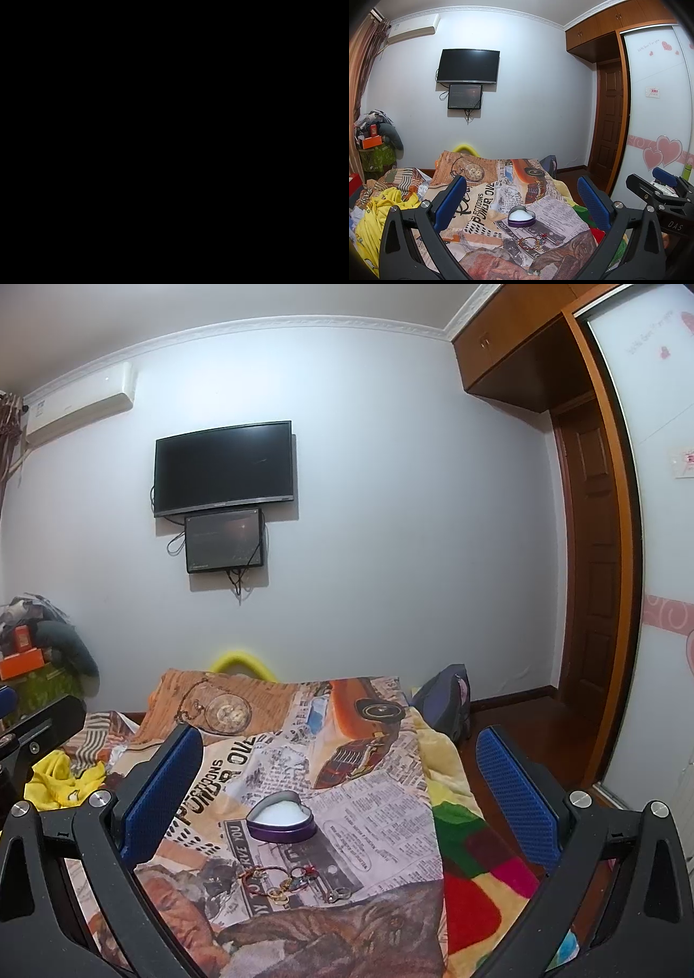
<question>Find the depth of the purple heart-shaped metal box at pixel (521, 218). Measure in m. Number only.</question>
<answer>0.42</answer>
<question>Report the point-to-point distance between the newspaper-print bedspread at pixel (487, 194) and the spot at (563, 74). Measure in m. Number only.</question>
<answer>1.94</answer>
<question>distance the spot at (616, 184) and the purple heart-shaped metal box at pixel (521, 218)
Measure in m. Number only.</question>
<answer>1.23</answer>
<question>How far does the camera sit from the newspaper-print bedspread at pixel (487, 194) in m? Number only.</question>
<answer>0.55</answer>
<question>I need to know: is the spot at (434, 167) over 3 meters from the camera?</question>
<answer>no</answer>
